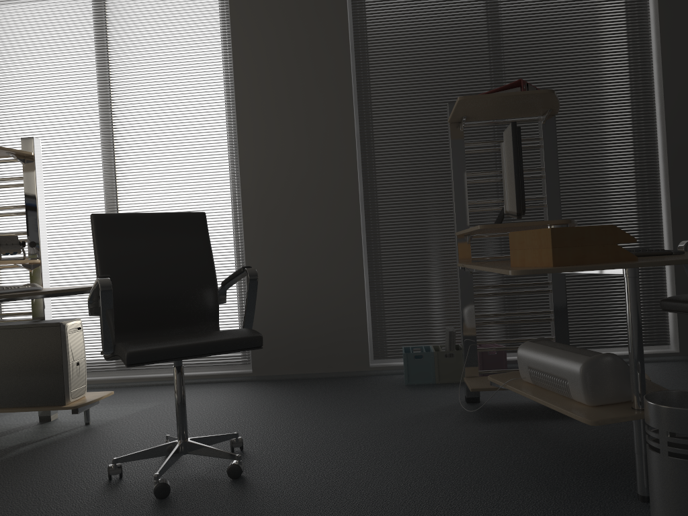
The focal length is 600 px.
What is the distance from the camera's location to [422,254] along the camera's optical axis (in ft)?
13.2

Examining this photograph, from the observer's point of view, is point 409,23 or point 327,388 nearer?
point 327,388

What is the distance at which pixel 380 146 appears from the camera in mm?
4047

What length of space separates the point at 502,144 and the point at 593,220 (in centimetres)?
177

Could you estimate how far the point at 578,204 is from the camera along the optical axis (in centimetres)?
395

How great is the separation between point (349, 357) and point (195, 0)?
8.81ft

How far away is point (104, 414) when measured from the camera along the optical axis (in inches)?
132

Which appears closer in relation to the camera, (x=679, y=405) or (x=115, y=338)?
(x=679, y=405)

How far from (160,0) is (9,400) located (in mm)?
2783

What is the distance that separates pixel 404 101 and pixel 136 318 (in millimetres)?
2413

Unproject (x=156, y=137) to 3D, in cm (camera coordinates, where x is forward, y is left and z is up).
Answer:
(428, 135, 87)

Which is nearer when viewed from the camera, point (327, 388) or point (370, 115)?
point (327, 388)

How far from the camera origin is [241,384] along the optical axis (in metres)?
3.94

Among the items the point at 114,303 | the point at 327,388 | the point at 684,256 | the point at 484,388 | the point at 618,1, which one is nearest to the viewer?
the point at 684,256

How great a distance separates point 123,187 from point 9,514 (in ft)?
8.47

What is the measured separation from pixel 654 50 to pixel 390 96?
175cm

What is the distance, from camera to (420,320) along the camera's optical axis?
13.2ft

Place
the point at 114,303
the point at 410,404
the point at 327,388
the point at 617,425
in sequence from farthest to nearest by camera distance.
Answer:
the point at 327,388 → the point at 410,404 → the point at 617,425 → the point at 114,303

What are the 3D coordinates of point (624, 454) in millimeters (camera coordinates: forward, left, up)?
(2220, -1045, -732)

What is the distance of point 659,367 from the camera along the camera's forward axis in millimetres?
3677

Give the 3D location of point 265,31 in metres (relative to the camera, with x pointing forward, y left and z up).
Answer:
(4.03, 0.53, 1.53)

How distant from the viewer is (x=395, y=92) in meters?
4.04

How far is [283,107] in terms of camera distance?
4026 millimetres
